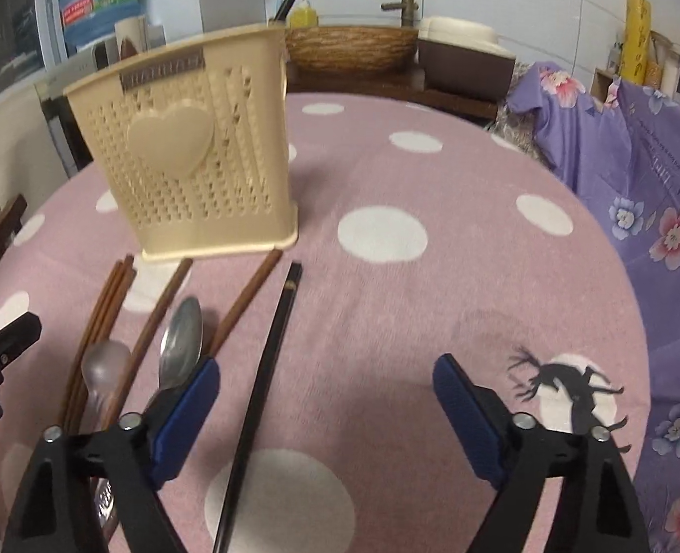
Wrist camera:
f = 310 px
1. What's the depth of the spot at pixel (x=409, y=399) in this frame?
a: 84 mm
b: 149 mm
b: 149 mm
2. what depth is the spot at pixel (x=473, y=415) at
a: 143 mm
b: 78 mm
b: 78 mm
3. What's the depth to the spot at pixel (x=257, y=363)?
a: 34 mm
b: 75 mm
c: 163 mm
d: 354 mm
c: 163 mm
4. camera to the spot at pixel (x=444, y=273) distance pls
a: 209 mm
b: 111 mm
c: 31 mm
d: 58 mm
a: 209 mm
5. Work out how far the spot at pixel (x=251, y=188) is from the camera's viewpoint.
a: 187 mm
b: 114 mm
a: 187 mm
6. Has the spot at pixel (x=391, y=248) got more than 300 mm of space between it and the camera?
a: No
b: Yes
a: No
7. How far off is the spot at pixel (x=348, y=511) from whoever took this picture?
a: 110 mm
b: 35 mm
c: 62 mm
a: 110 mm
